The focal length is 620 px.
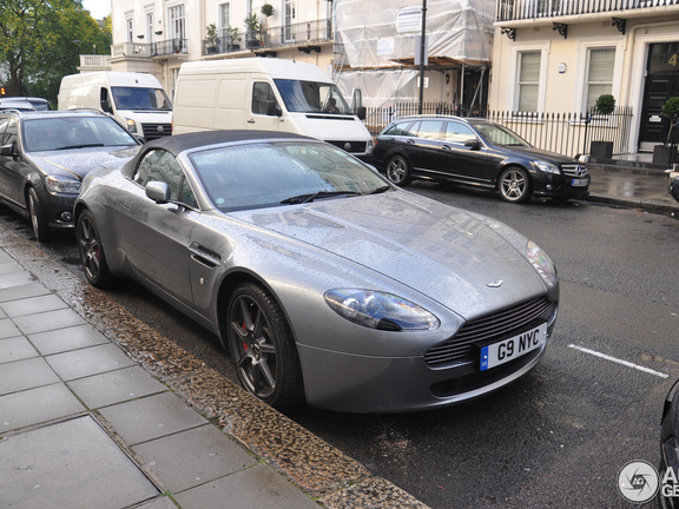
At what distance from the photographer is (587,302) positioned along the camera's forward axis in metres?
5.53

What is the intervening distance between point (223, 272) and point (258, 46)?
30.1m

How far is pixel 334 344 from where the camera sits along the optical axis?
303 centimetres

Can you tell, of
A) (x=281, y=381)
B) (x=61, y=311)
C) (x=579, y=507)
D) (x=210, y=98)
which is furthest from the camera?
(x=210, y=98)

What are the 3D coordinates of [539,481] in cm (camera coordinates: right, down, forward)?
(91, 104, 283)

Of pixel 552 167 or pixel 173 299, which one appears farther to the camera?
pixel 552 167

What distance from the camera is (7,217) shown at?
967 centimetres

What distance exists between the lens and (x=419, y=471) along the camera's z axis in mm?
2931

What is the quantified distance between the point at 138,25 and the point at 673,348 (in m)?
44.2

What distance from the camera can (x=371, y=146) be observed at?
45.6 feet

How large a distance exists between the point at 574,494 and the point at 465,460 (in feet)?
1.69

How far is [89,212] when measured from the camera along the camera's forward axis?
5.67 metres

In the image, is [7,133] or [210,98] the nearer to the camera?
[7,133]

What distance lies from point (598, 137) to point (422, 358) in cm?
1754

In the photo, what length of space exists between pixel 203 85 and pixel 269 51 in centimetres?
1873

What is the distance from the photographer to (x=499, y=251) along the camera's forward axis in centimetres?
373

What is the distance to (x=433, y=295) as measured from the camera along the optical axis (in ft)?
10.2

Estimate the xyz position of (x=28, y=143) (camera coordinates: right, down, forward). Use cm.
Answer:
(-424, -152, 849)

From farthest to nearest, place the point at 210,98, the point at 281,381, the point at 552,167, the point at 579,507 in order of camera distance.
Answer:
1. the point at 210,98
2. the point at 552,167
3. the point at 281,381
4. the point at 579,507

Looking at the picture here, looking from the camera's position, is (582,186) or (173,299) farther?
(582,186)

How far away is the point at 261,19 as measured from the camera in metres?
31.9

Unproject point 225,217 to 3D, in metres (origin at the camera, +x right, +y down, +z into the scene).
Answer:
(-0.73, -0.24, 3.96)

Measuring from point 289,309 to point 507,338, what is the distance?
45.2 inches
